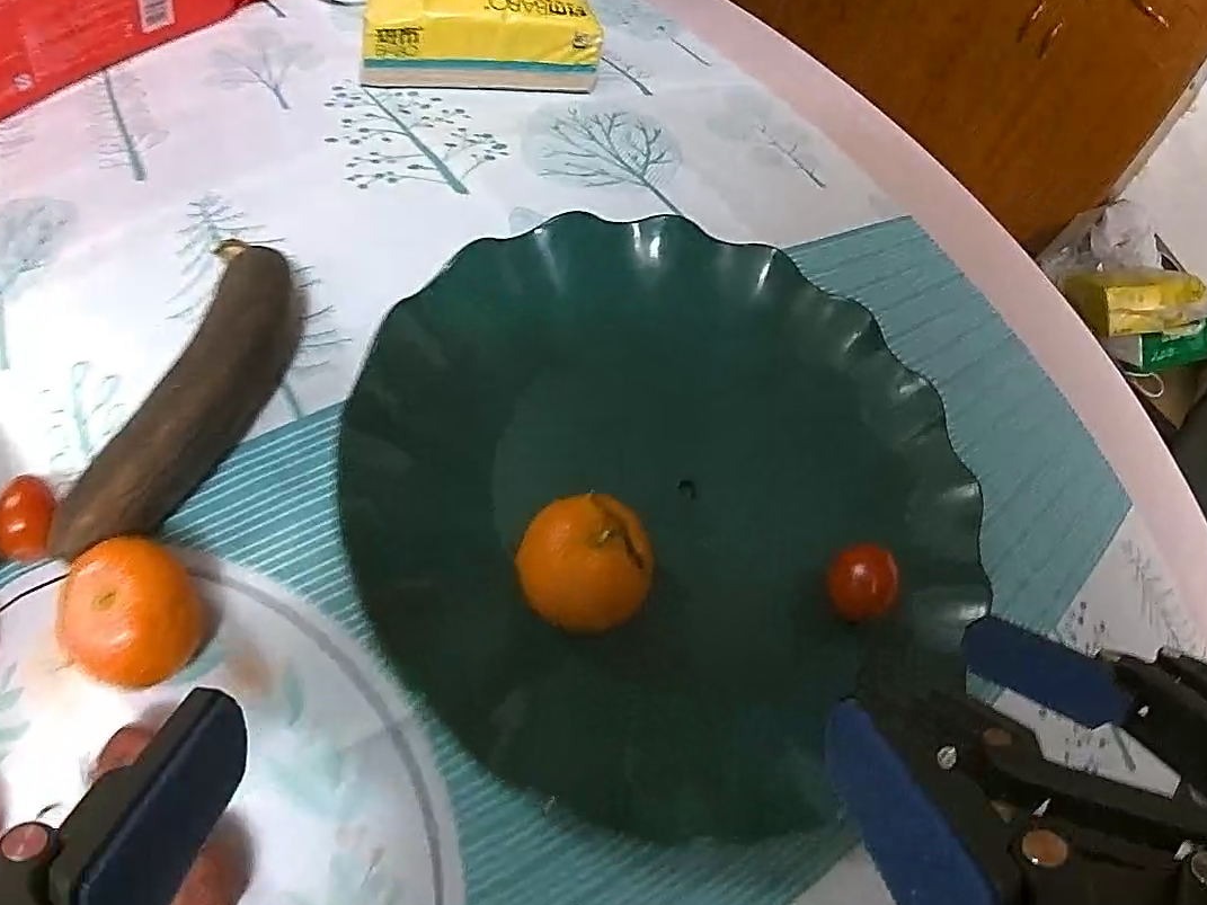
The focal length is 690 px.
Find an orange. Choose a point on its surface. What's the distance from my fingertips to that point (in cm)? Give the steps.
Where the fingertips would meet: at (526, 680), depth: about 13.1 cm
Orange: at (585, 562), depth: about 18.9 cm
Ahead = object depth - fingertip depth = 18.9 - 13.1 = 5.8 cm
Right of the fingertips: about 1.6 cm
Down from the fingertips: about -1.8 cm
Total distance = sqrt(ahead^2 + right^2 + down^2) = sqrt(5.8^2 + 1.6^2 + (-1.8)^2) = 6.3 cm
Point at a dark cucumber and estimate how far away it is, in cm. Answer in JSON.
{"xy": [196, 415], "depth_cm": 20.0}
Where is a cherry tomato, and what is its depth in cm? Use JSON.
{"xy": [27, 502], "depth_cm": 18.4}
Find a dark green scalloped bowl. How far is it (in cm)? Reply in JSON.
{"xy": [673, 369], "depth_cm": 26.4}
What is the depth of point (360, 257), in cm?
27.7
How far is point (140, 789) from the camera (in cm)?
7.7
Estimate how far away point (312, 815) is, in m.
0.180
